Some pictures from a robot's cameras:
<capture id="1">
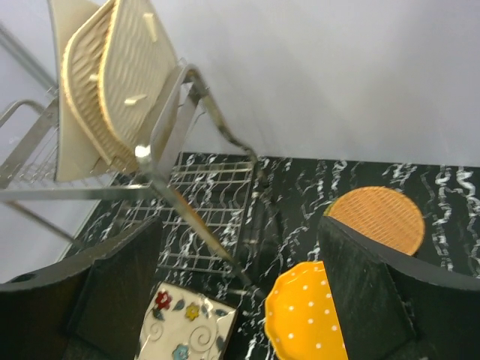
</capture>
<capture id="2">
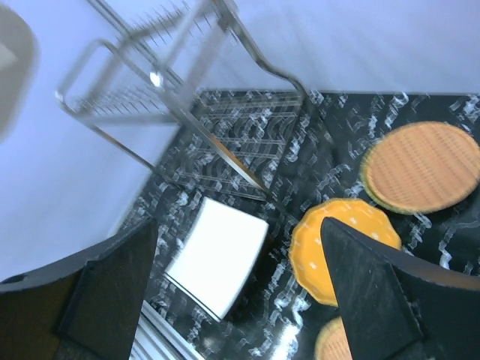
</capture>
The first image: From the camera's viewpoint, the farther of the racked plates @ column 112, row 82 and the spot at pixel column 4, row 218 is the spot at pixel column 4, row 218.
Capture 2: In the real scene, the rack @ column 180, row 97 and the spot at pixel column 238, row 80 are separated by 571mm, point to point.
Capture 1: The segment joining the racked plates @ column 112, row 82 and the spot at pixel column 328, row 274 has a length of 288mm.
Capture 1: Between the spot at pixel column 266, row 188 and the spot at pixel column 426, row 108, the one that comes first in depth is the spot at pixel column 426, row 108.
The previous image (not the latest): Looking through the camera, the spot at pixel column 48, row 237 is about 897mm away.
